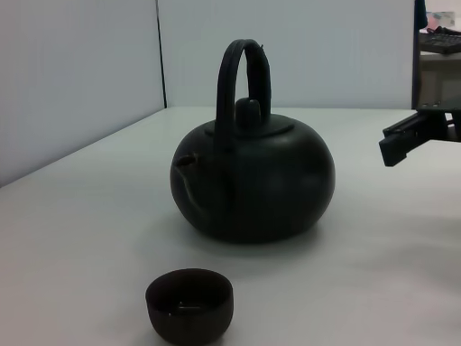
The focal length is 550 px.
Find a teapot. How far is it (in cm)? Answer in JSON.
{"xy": [253, 170], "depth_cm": 40.2}
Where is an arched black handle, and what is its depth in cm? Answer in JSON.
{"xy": [257, 63], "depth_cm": 46.0}
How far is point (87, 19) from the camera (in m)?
0.774
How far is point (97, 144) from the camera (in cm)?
78.2
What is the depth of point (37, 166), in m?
0.702
